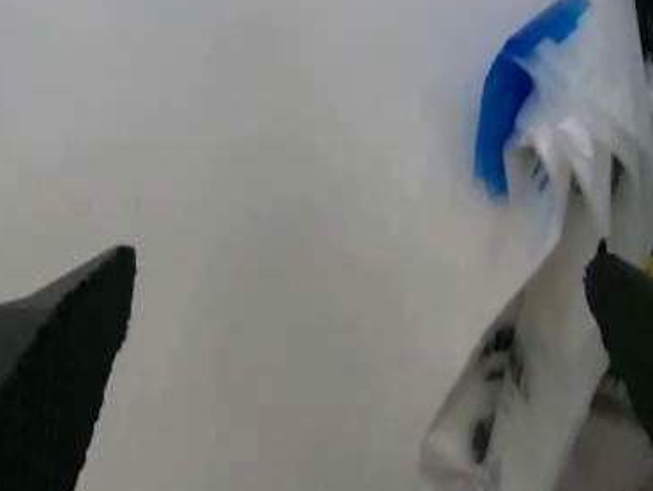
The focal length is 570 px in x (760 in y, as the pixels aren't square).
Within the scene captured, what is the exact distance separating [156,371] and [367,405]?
198mm

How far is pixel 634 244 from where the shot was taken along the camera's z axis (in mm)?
390

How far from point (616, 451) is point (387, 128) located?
28.6cm

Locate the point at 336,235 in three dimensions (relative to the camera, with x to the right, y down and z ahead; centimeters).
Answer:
(0.9, -0.6, 49.7)

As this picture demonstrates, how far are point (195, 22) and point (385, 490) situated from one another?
362 mm

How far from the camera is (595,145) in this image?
36.8 centimetres

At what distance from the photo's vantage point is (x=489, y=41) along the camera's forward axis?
463 mm

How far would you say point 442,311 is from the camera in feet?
1.680

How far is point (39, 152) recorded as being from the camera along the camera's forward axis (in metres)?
0.482

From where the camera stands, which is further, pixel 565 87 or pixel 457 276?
pixel 457 276

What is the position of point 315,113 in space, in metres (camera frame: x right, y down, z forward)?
(-0.009, -0.081, 0.475)

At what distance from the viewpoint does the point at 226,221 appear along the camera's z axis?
49.5 centimetres

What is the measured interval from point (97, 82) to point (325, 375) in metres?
0.273

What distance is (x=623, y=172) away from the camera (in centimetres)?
37.1

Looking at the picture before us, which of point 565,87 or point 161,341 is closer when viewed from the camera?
point 565,87

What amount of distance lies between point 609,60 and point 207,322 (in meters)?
0.352

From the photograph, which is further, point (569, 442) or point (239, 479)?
point (239, 479)

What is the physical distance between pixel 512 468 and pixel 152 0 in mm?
405

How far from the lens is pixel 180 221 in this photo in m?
0.495

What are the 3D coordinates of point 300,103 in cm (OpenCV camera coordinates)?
(-2.1, -8.7, 47.3)

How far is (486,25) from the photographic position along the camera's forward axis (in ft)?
1.511
